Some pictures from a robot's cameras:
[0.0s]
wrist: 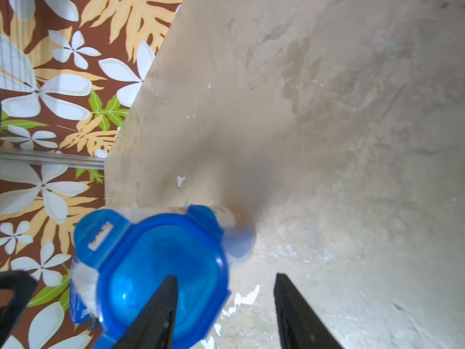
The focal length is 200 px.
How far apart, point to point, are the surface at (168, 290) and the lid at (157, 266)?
2.3 inches
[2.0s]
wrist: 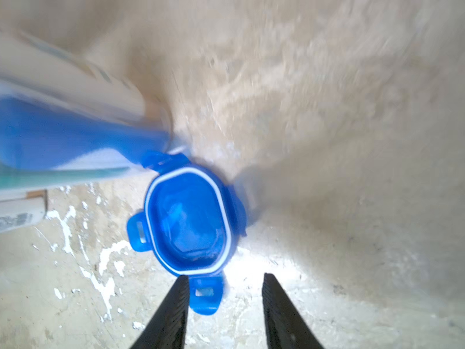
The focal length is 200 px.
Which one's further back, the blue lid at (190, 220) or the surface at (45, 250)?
the surface at (45, 250)
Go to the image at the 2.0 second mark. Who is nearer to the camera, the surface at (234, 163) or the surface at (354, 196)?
the surface at (354, 196)
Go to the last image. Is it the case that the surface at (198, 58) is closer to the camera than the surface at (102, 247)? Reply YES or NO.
YES
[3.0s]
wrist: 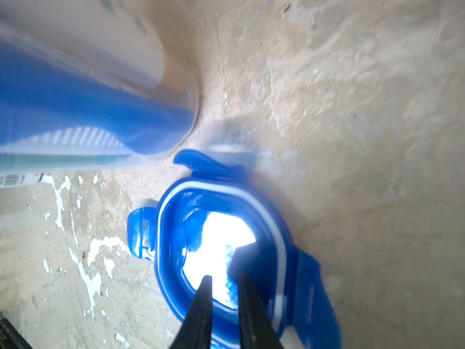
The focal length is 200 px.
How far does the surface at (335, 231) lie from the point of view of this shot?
3.2 inches
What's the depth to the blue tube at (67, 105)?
2.3 inches
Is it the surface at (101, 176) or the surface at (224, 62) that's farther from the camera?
the surface at (101, 176)
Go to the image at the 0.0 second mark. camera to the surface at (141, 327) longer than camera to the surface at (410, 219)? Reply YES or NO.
NO
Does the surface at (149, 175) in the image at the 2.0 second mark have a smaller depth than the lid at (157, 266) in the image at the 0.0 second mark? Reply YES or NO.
NO
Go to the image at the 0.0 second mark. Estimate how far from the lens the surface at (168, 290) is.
3.2 inches
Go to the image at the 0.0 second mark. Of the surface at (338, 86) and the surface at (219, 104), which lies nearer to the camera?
the surface at (338, 86)
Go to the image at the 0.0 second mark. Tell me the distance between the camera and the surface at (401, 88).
6.0 inches
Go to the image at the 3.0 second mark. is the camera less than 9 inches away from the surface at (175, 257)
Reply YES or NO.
YES
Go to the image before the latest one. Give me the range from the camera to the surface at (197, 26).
5.7 inches
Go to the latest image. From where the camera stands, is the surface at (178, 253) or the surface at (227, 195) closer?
the surface at (227, 195)
